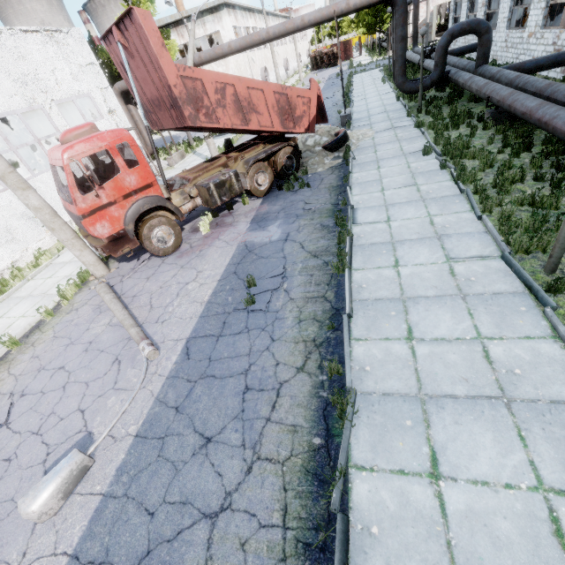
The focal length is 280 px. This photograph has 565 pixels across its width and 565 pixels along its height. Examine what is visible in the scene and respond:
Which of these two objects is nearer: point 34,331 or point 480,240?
point 480,240

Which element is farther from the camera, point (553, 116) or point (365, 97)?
point (365, 97)

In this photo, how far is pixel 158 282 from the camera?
27.2 ft

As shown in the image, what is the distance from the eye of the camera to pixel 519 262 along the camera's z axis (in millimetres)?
5422

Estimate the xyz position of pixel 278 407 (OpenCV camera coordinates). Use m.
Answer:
(-0.06, 1.95, 4.41)

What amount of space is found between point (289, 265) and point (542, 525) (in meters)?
5.83

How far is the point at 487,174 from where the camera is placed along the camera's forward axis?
27.2ft

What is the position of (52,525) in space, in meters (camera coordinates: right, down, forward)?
(-3.19, 3.37, 3.92)

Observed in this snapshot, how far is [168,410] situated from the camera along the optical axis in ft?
15.9

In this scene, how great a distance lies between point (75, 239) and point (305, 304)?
7.47 metres

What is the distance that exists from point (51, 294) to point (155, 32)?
8410mm

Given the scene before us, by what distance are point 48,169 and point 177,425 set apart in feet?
49.5

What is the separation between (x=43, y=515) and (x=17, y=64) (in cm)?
1765

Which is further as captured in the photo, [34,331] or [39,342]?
[34,331]

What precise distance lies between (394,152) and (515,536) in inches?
470

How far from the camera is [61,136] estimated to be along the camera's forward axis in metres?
7.55

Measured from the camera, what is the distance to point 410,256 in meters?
6.35

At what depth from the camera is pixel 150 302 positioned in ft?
24.9

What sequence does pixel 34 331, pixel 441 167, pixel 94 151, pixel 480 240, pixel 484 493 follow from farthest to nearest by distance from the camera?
pixel 441 167, pixel 34 331, pixel 94 151, pixel 480 240, pixel 484 493

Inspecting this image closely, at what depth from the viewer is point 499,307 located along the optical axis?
15.7 ft

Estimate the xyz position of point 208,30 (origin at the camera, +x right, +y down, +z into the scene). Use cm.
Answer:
(-842, -2880, 3228)

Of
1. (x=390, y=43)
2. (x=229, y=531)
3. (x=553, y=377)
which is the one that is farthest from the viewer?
(x=390, y=43)

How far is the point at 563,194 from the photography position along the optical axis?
263 inches
